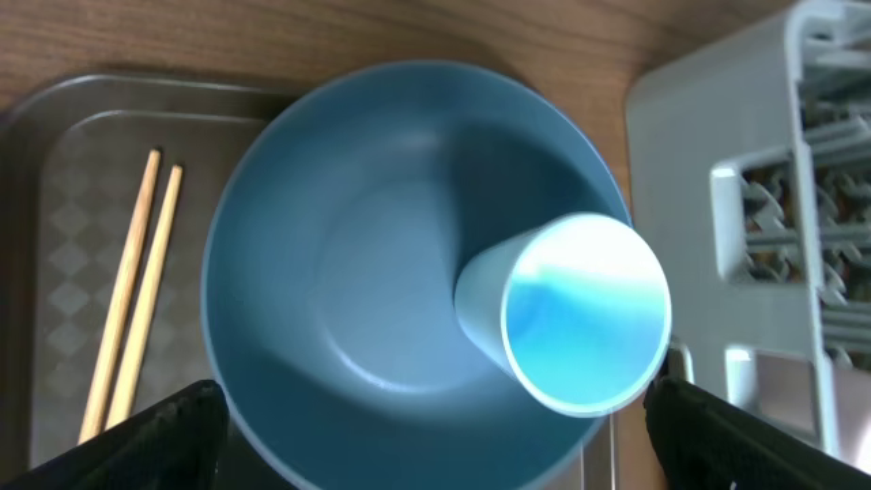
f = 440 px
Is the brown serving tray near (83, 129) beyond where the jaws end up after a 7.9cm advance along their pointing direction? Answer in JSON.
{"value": true}
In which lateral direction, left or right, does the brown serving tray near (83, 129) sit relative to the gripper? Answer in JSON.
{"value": "left"}
